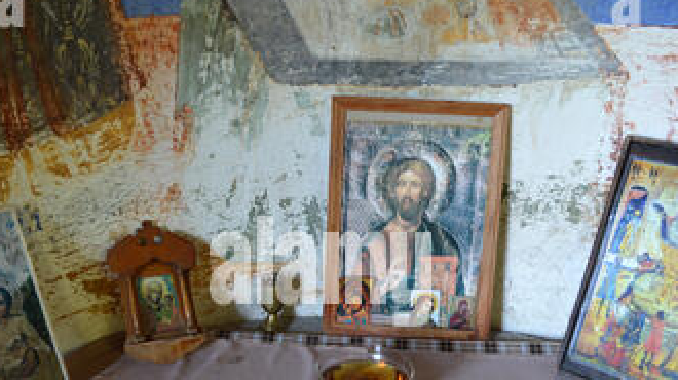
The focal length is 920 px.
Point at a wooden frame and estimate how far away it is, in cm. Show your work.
Location: (420, 208)
Edge pixels: (399, 335), (426, 101)
Apparent size = sqrt((426 - 399)**2 + (335 - 101)**2) = 236 px
Actual size ~ 33.6 cm
Distance = focal length * actual size / apparent size = 920 * 33.6 / 236 = 131.0 cm
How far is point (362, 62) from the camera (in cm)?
127.1
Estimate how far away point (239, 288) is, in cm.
140.4
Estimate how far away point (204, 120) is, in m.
1.302
